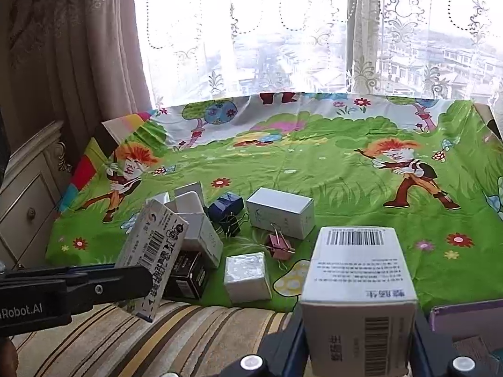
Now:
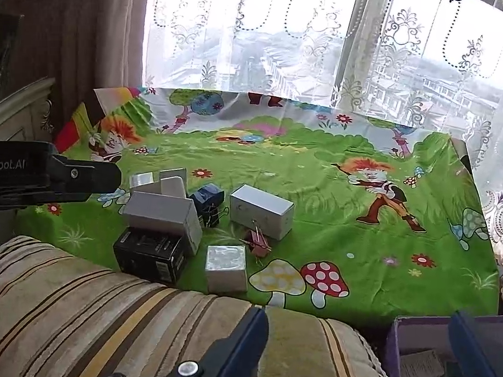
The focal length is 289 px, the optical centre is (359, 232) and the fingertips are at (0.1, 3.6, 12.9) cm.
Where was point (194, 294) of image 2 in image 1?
[214, 310]
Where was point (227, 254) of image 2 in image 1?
[245, 263]
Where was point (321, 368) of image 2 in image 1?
out of view
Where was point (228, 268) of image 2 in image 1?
[247, 278]
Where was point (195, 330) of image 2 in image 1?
[206, 352]
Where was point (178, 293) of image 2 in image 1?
[197, 311]
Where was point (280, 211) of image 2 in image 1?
[298, 210]
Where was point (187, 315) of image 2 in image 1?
[201, 336]
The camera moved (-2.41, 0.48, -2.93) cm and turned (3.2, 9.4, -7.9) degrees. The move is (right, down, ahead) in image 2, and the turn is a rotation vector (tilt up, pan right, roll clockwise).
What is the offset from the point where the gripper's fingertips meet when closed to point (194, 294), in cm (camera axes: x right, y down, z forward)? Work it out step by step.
In image 1: (214, 310)
Lens distortion: significant, but it mostly cancels in the depth
With the camera's turn undone = (214, 310) rotated by (-3.2, -9.4, 7.9) degrees = (133, 310)
Disparity in x = 133 − 194 = -61 px
Pixels from centre = 133 − 359 = -226 px
Depth = (focal length × move right − pixels from centre × move ahead) ÷ disparity = (289 × (-2.41) − (-226) × (-2.93)) ÷ (-61) = (-696.49 − 662.18) ÷ (-61) = -1358.67 ÷ (-61) = 22.3 cm
Right of the camera ≈ -14.7 cm
Down from the camera ≈ 5.5 cm
From the fingertips = (right, down, depth) − fingertips = (-14.7, 5.5, 22.3) − (0.1, 3.6, 12.9) = (-14.8, 1.9, 9.4) cm
Would closing now pinch that exact spot? no
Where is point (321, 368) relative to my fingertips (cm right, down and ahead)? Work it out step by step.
In image 1: out of view, so can't triangulate
Depth ≈ 17.9 cm
Right of the camera ≈ -2.6 cm
Down from the camera ≈ 9.2 cm
From the fingertips = (right, down, depth) − fingertips = (-2.6, 9.2, 17.9) − (0.1, 3.6, 12.9) = (-2.7, 5.6, 5.0) cm
Would closing now pinch that exact spot? no
